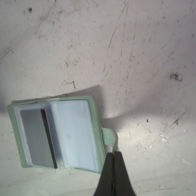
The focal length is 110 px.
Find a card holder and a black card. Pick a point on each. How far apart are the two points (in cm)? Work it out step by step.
Card holder: pixel (75, 132), depth ≈ 15.0 cm
Black card: pixel (37, 137), depth ≈ 16.3 cm
Gap in the image plane ≈ 6.1 cm
Depth gap = 16.3 − 15.0 = 1.3 cm
Total distance = √(gap in the image plane² + depth gap²) = √(6.1² + 1.3²) = 6.2 cm
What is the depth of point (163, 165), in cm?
14.1
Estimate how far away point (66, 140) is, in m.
0.157
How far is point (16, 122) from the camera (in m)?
0.179
